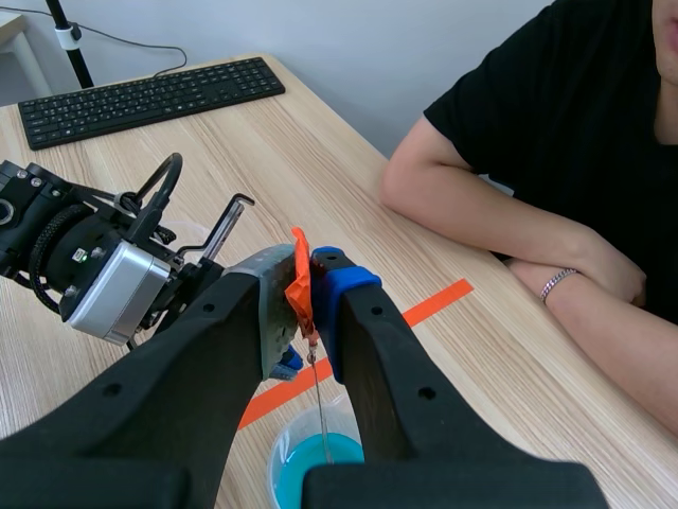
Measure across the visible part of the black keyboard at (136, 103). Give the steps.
Real size ≈ 41.1 cm
Opposite edges: (24, 126), (276, 76)
Apparent size = √((276 - 24)² + (126 - 76)²) = 257 px
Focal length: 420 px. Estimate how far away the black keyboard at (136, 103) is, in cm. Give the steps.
Distance = focal length × real size / apparent size = 420 × 41.1 / 257 = 67.2 cm
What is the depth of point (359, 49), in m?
0.81
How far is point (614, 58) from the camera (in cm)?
42.7
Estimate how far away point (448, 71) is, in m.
0.82
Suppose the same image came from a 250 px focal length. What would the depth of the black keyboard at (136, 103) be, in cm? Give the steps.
Distance = focal length × real size / apparent size = 250 × 41.1 / 257 = 40.0 cm
